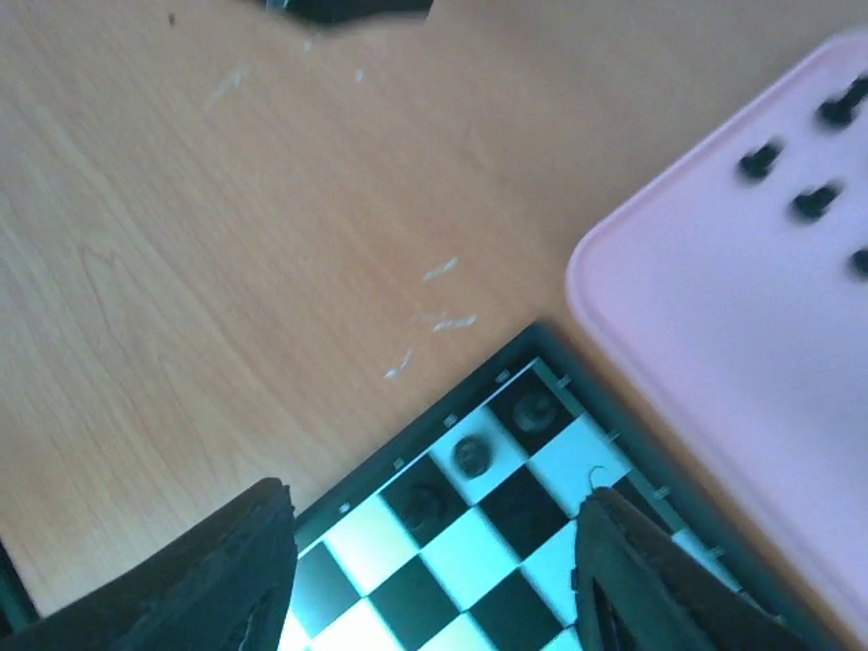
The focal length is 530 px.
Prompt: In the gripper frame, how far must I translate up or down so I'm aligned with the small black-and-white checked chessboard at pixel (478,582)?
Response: Down: 130 millimeters.

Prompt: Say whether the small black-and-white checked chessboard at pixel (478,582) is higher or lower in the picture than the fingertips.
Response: Lower.

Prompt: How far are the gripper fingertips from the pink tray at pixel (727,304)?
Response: About 220 millimeters.

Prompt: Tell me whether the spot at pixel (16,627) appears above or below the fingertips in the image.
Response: Below.

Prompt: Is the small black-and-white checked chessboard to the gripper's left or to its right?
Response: Right.

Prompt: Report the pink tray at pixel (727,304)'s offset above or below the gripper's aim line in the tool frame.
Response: Down: 31 millimeters.

